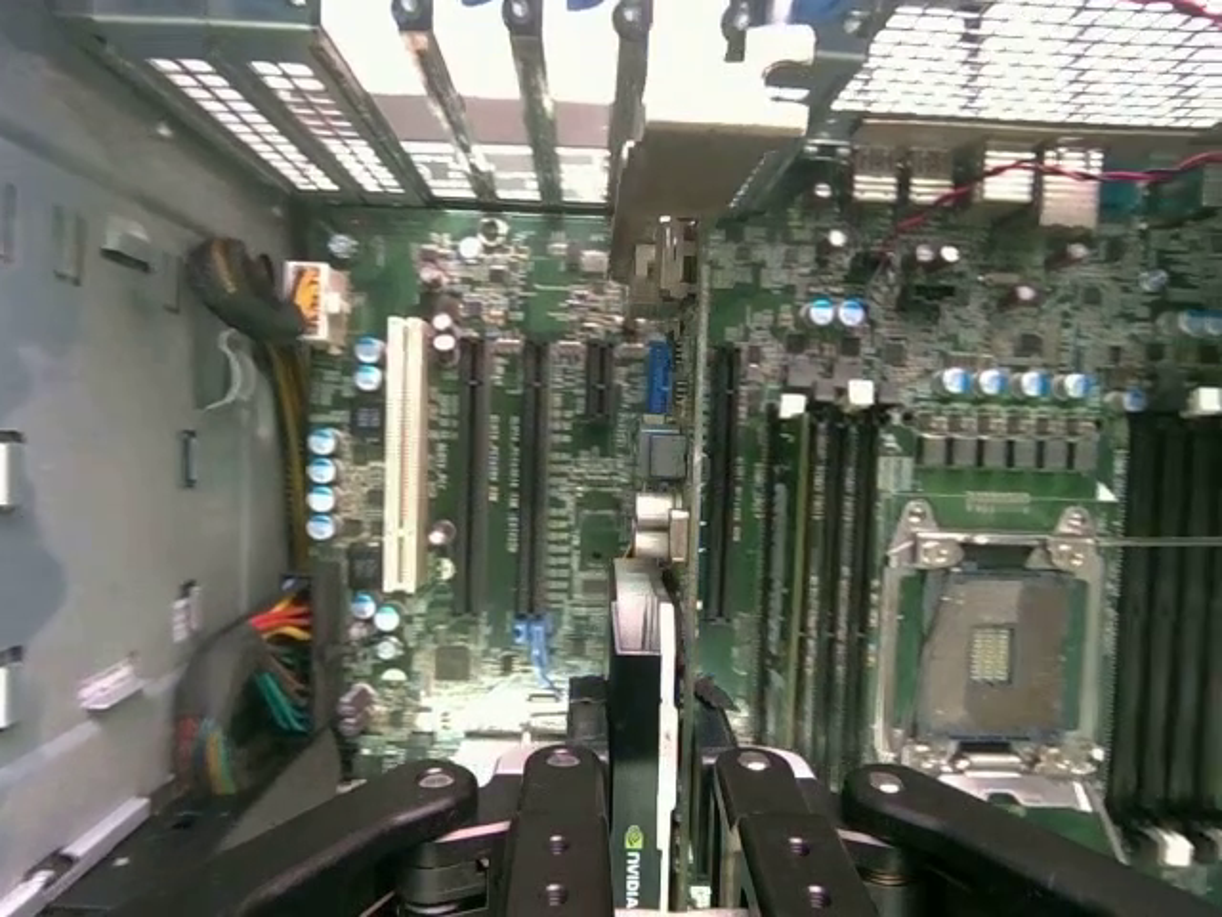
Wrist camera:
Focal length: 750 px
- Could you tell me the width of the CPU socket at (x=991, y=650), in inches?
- Approx. 3.1 inches
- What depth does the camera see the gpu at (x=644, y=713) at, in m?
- Approx. 0.132 meters
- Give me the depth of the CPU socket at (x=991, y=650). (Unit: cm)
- Approx. 25.3 centimeters
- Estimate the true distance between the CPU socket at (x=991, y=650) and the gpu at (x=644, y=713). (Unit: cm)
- Approx. 17.3 centimeters
